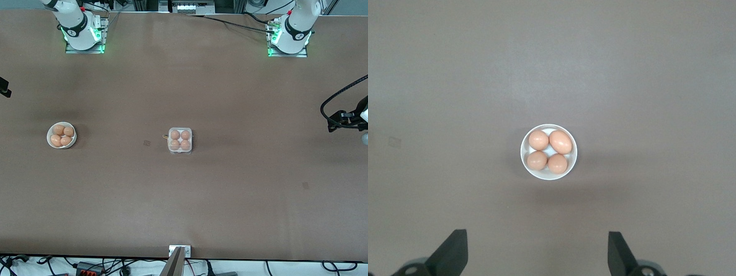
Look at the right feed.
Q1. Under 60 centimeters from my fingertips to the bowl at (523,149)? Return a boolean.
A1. True

